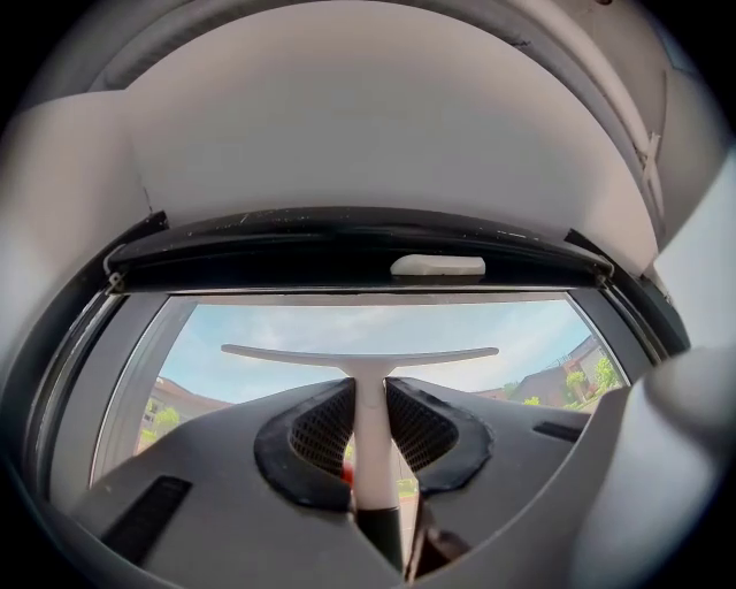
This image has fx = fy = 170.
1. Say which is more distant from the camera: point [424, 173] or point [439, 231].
Looks like point [424, 173].
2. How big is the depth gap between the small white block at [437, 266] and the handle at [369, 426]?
21 millimetres farther.
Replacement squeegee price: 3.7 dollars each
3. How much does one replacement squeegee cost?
One replacement squeegee costs 3.7 dollars.
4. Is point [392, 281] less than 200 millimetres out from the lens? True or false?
true
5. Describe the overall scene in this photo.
A wide, rounded view shows a gripper with black ridged pads around a pale upright piece. Behind it is a window, with a dark bar running along the top. Sky, some greenery and buildings can be seen outside.
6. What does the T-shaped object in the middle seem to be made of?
It seems to be made of smooth plastic.
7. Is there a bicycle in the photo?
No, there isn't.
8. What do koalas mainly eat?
Koalas mainly eat eucalyptus leaves.
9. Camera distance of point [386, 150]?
Roughly 183 millimetres.
